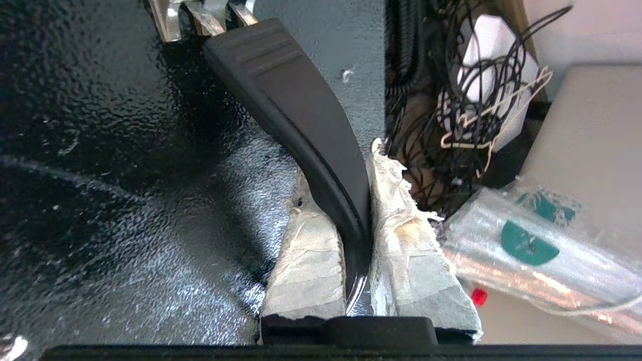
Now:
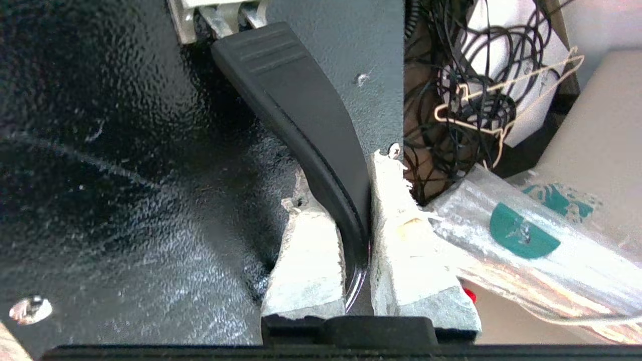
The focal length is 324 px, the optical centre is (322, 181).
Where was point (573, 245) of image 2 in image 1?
[568, 251]
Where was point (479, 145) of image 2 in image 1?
[473, 160]
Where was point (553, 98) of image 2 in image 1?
[528, 107]
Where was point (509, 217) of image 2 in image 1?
[516, 233]
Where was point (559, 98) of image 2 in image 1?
[533, 106]
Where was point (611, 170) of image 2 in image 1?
[584, 174]
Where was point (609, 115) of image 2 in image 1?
[578, 125]
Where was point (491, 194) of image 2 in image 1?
[499, 213]
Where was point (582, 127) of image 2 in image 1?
[556, 135]
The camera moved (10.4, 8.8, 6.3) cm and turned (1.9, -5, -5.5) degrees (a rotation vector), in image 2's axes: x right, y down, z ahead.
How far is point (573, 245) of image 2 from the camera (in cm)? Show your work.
Match in image 1: (568, 251)
Lens distortion: small
Without the rotation = (568, 251) rotated by (-1.9, 5, 5.5) degrees = (609, 295)
Parallax in y = 295 - 245 = 50 px
Pixels from centre = 295 - 181 = 114 px
Depth = (focal length · move down - pixels from centre · move ahead) / parallax = (324 · 8.8 - 114 · 6.3) / 50 = (2851.2 - 718.2) / 50 = 2133 / 50 = 42.7 cm
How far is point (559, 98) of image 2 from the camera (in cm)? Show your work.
Match in image 1: (533, 106)
Lens distortion: small
Without the rotation = (533, 106) rotated by (-1.9, 5, 5.5) degrees = (580, 136)
Parallax in y = 136 - 98 = 38 px
Pixels from centre = 136 - 181 = -45 px
Depth = (focal length · move down - pixels from centre · move ahead) / parallax = (324 · 8.8 - (-45) · 6.3) / 38 = (2851.2 - (-283.5)) / 38 = 3134.7 / 38 = 82.5 cm
